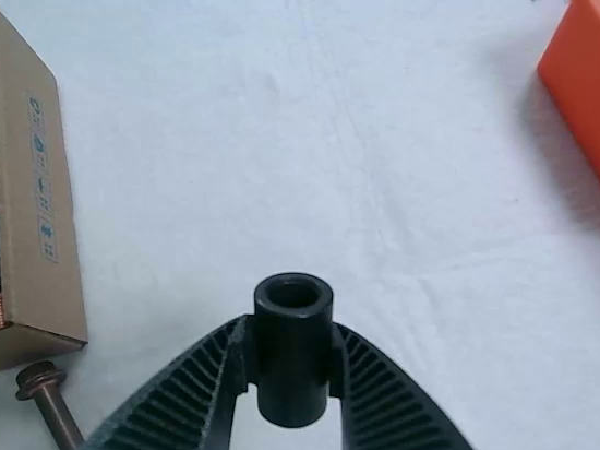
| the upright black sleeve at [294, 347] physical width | 2 cm. |
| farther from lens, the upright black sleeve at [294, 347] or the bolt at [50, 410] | The bolt. |
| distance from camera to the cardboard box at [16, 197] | 20 cm. |
